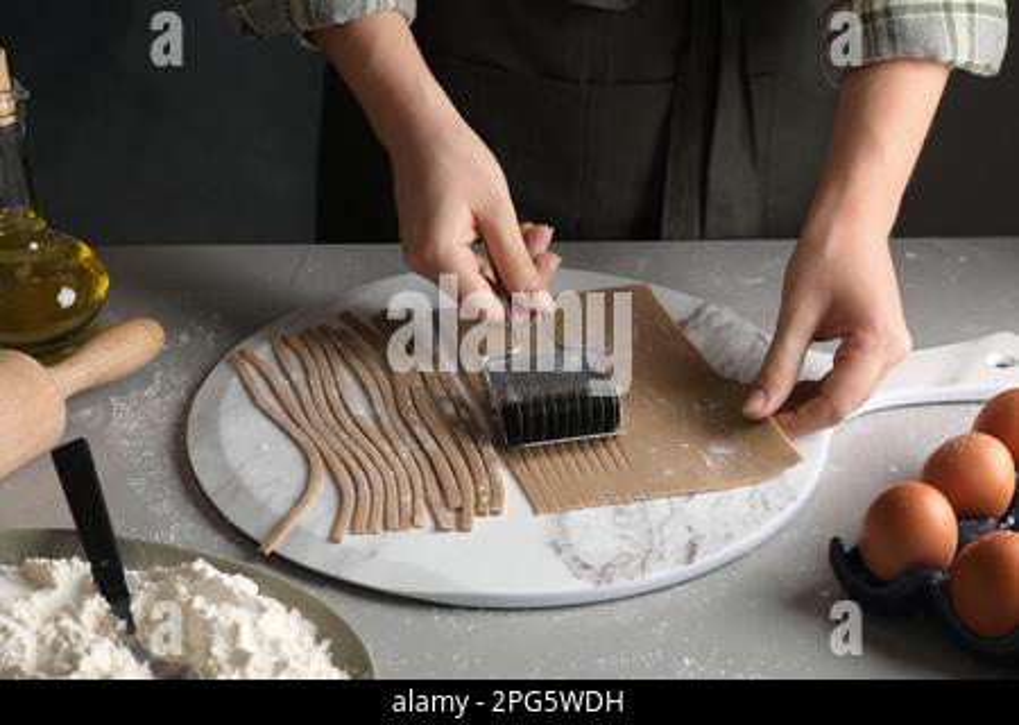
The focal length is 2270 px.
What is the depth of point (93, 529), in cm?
107.3
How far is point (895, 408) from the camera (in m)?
1.263
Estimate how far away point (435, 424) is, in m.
1.222
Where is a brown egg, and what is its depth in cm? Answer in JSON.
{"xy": [909, 531], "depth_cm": 107.7}
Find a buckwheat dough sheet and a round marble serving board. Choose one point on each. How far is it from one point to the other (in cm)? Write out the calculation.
Buckwheat dough sheet: at (657, 431), depth ≈ 121.8 cm
Round marble serving board: at (506, 538), depth ≈ 114.2 cm
Offset across the image ≈ 9.6 cm
Depth offset = 121.8 − 114.2 = 7.6 cm
Total distance = √(offset across the image² + depth offset²) = √(9.6² + 7.6²) = 12.2 cm
